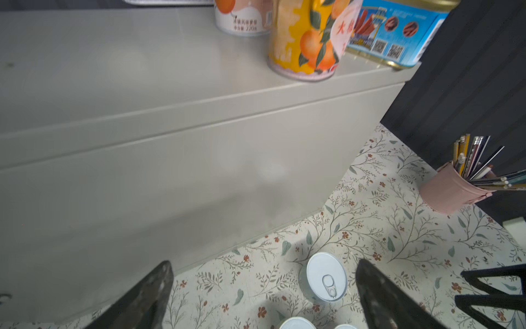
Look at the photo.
### Is the lid seen at (326, 271) positioned less than 190mm from the arm's fingertips? Yes or no?
no

### What's the depth to the orange can seen at (313, 25)?
127mm

### What left-right shift would put the TCP in line with the orange can seen at (313, 25)?
36mm right

### I want to point straight at the orange can seen at (313, 25). In my camera view, up or down?
up

